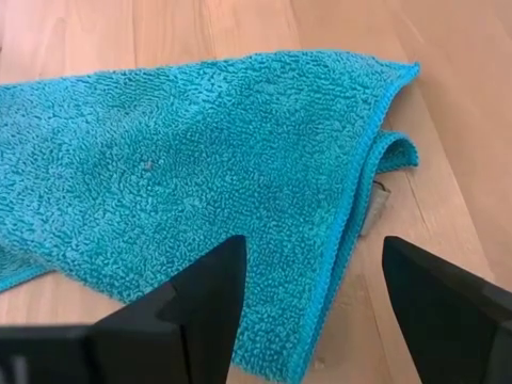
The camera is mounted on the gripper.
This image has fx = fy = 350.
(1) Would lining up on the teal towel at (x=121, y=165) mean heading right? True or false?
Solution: false
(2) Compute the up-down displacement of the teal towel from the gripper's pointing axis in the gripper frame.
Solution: up: 10 mm
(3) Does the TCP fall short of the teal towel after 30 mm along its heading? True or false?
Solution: true
